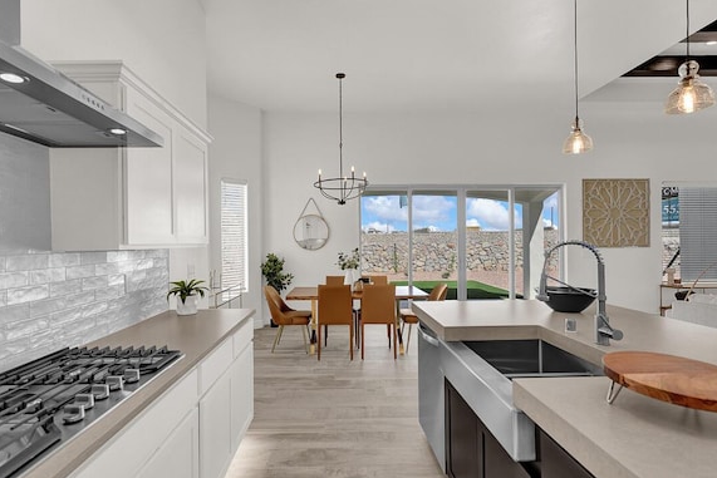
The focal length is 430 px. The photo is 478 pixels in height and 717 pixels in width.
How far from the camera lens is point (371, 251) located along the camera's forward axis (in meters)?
6.83

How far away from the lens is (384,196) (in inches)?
269

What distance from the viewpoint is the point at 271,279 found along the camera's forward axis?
640 centimetres

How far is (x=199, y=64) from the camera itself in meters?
3.52

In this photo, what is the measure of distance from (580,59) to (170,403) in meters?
5.33

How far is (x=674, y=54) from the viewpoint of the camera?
5404 mm

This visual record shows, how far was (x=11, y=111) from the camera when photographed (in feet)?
4.18

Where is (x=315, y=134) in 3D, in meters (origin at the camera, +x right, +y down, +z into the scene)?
(-0.68, -1.64, 6.67)

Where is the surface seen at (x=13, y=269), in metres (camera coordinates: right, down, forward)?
(-1.28, 0.11, 1.54)

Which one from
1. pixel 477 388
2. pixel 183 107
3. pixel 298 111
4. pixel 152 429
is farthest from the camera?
pixel 298 111

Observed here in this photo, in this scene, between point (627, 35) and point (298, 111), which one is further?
point (298, 111)

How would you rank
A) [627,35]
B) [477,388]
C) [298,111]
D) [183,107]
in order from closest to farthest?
[477,388] < [183,107] < [627,35] < [298,111]

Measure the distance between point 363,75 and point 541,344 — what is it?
3978mm

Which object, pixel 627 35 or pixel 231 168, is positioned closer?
pixel 627 35

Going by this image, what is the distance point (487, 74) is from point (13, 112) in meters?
5.06

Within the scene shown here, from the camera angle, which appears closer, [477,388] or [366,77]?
[477,388]

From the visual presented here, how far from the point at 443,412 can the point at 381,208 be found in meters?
4.74

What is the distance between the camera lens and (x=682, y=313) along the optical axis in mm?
3668

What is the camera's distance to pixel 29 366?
151 centimetres

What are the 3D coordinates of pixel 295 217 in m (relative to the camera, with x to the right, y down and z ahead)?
(-0.99, -0.33, 6.64)

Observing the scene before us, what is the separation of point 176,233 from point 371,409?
6.62 ft

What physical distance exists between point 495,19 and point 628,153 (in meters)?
4.33

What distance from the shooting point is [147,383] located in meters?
1.38
